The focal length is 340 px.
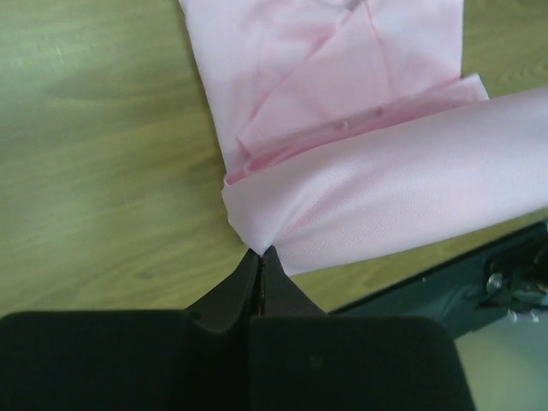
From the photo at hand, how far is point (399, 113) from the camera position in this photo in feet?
0.925

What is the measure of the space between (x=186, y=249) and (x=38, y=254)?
0.097m

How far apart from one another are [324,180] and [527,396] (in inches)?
23.69

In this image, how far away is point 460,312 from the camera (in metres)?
0.427

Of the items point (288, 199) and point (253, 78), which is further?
point (253, 78)

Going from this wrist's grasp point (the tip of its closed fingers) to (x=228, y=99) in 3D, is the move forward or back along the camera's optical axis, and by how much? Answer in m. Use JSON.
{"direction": "forward", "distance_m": 0.082}

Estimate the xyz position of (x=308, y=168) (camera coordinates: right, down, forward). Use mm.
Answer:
(13, -17, 138)

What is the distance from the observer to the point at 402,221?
145 mm

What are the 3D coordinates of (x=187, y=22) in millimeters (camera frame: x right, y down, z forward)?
(-55, -117, 208)

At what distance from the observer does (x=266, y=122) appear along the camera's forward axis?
0.247 m

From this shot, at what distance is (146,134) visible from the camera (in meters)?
0.222

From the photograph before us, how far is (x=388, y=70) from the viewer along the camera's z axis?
0.888 ft

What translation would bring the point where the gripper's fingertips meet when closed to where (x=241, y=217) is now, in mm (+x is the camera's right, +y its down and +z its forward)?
(-7, -15, -14)

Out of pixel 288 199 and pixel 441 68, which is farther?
pixel 441 68

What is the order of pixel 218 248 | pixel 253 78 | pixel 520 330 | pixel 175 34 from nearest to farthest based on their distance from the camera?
pixel 175 34 → pixel 253 78 → pixel 218 248 → pixel 520 330

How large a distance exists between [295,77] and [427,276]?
272 millimetres

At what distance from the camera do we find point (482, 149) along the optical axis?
5.52 inches

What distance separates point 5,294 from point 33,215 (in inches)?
2.37

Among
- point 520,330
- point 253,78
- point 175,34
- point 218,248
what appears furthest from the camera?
point 520,330

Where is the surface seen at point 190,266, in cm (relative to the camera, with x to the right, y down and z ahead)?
(-6.8, 4.6, 26.8)

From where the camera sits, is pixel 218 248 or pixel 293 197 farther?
pixel 218 248

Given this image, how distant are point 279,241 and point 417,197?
6.1 centimetres

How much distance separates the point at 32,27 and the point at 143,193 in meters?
0.111

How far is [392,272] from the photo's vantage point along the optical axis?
0.359 m

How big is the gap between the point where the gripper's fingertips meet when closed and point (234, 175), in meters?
0.111

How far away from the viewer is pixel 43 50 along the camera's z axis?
0.187 metres

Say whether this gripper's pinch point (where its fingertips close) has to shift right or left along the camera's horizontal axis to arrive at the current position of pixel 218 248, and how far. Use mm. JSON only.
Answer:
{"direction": "left", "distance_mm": 40}
